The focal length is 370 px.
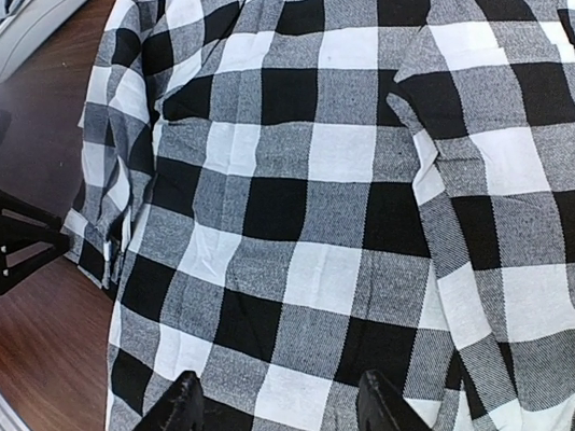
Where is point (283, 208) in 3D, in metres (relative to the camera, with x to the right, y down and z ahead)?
(-0.002, -0.004, 0.225)

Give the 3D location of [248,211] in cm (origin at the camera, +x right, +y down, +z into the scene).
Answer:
(-2.5, -0.2, 23.3)

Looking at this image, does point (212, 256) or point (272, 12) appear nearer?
point (212, 256)

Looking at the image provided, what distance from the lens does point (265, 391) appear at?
0.201 m

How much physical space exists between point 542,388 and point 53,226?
379 mm

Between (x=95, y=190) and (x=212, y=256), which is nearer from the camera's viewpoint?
(x=212, y=256)

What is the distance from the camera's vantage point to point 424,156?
0.184 meters

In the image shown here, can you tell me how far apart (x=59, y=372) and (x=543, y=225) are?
1.273 feet

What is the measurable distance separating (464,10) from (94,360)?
0.380 metres

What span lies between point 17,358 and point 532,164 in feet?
1.578

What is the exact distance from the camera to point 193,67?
0.887 feet

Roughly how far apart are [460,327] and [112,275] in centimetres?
24.1

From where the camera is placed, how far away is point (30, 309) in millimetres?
303

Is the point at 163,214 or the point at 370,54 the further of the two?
the point at 163,214

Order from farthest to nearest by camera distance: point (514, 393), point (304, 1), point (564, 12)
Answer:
point (304, 1)
point (564, 12)
point (514, 393)

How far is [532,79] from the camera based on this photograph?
0.567 ft

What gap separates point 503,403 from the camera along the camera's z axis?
0.149m

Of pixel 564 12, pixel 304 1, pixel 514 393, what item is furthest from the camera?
pixel 304 1

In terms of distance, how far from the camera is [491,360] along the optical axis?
0.156 m

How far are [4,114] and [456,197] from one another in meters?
0.307

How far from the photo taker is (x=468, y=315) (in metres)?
0.167

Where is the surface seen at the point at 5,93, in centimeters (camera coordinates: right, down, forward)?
(-44.1, -18.6, 43.0)

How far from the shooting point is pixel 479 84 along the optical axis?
179 millimetres
